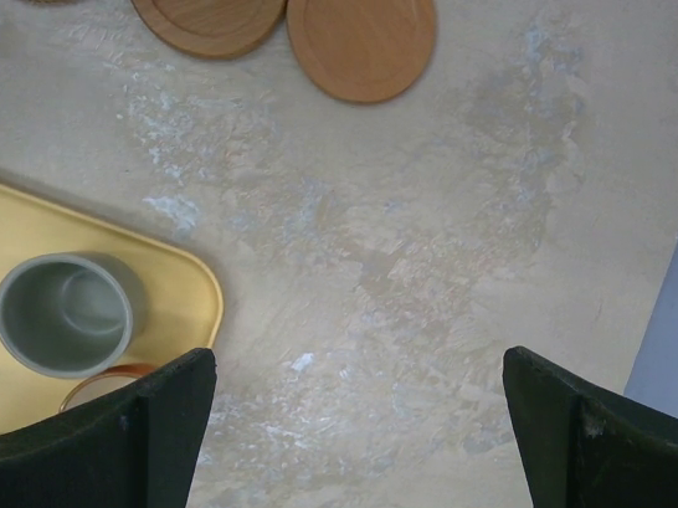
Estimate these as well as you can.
(1) Pulling the yellow tray @ column 8, row 226 to centre it in the picture: is the leading edge its right or left side?
Solution: Right.
(2) For someone standing behind the camera and looking the same way, is the yellow tray @ column 8, row 226 to their right or left?
Solution: Left.
